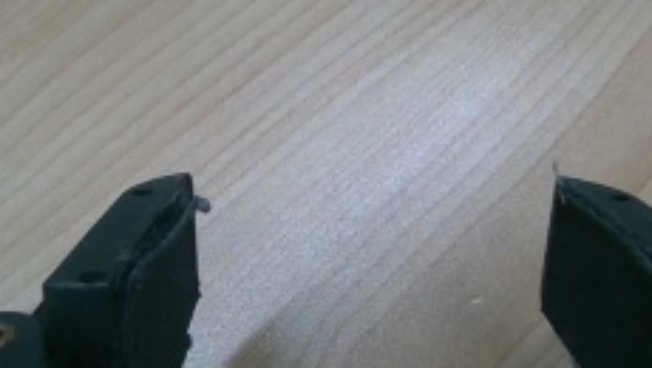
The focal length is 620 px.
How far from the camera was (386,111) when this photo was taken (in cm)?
14.4

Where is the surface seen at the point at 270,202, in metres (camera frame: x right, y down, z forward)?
(-0.012, 0.004, 0.133)

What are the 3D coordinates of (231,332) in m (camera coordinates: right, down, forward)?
(-0.018, 0.029, 0.118)

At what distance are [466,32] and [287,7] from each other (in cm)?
4.8

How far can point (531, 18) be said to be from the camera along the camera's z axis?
0.514ft

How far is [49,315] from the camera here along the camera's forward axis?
0.221 ft

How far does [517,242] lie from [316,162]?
0.151 ft

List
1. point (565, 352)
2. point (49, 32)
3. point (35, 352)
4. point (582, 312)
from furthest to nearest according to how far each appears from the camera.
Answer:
point (49, 32)
point (565, 352)
point (582, 312)
point (35, 352)

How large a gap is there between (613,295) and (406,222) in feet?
0.173

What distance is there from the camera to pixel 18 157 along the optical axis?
0.145 meters

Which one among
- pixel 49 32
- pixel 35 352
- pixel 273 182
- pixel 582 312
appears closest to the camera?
pixel 35 352

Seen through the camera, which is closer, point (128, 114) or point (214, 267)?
point (214, 267)

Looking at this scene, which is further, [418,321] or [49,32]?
[49,32]

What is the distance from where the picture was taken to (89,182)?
0.140 metres

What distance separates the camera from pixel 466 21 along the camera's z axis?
0.158 metres

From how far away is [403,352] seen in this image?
0.375 feet

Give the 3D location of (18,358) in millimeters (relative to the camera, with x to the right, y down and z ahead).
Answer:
(-31, 18, 62)

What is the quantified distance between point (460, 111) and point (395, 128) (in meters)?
0.016

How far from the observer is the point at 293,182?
136 millimetres

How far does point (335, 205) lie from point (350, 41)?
0.158 feet

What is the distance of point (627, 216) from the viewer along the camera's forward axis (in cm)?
8.3

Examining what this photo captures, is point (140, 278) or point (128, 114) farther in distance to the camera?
point (128, 114)

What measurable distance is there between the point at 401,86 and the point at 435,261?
46 mm
